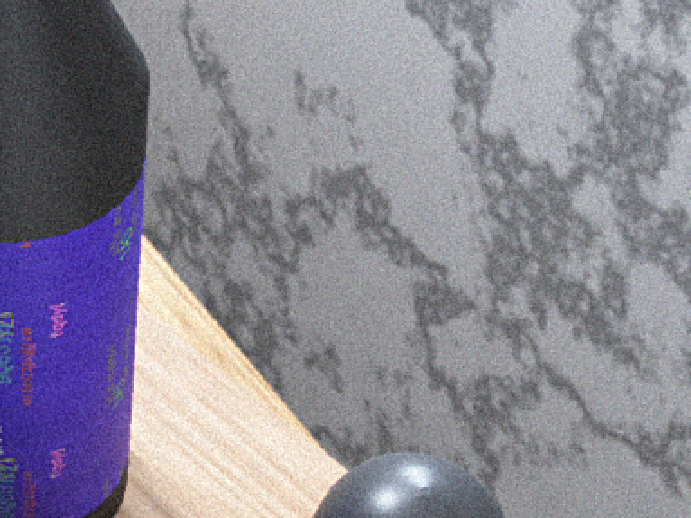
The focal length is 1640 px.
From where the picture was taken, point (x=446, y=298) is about 107.8 centimeters away.
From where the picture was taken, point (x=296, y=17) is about 111.6 centimeters away.
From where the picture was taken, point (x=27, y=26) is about 35.5 centimeters away.
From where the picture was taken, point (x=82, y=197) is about 37.7 centimeters away.
